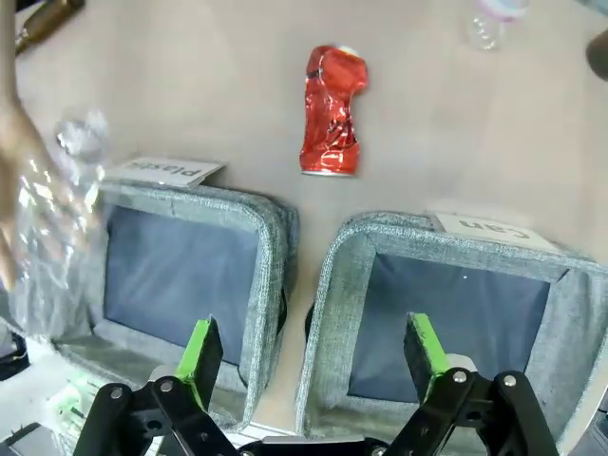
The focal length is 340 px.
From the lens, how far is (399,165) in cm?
32.6

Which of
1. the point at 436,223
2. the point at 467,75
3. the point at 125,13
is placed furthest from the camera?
the point at 125,13

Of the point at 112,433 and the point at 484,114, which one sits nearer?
the point at 112,433

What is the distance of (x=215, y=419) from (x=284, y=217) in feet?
0.708

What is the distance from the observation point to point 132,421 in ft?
0.294

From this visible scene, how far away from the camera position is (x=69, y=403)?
1.899 feet

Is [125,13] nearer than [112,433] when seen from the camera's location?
No

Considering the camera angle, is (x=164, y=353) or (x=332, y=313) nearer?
(x=332, y=313)

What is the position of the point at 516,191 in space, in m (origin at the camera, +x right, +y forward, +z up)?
(0.218, 0.305, 0.044)

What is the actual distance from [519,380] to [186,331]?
0.370m

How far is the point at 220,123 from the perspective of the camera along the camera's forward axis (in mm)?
357

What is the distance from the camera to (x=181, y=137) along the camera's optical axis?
368mm

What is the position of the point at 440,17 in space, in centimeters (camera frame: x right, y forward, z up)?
(14.7, 29.9, 23.4)

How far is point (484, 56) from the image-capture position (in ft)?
0.967

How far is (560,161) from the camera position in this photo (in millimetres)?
290

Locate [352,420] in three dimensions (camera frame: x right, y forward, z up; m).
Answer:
(0.053, 0.336, -0.203)

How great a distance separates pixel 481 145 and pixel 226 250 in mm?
289

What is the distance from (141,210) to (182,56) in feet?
0.631

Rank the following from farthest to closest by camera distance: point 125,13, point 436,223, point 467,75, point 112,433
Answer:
1. point 125,13
2. point 467,75
3. point 436,223
4. point 112,433

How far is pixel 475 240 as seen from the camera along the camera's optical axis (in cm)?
23.5

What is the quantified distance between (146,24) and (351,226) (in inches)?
15.09

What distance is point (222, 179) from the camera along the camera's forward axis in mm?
362

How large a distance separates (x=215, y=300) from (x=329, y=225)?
0.153 m
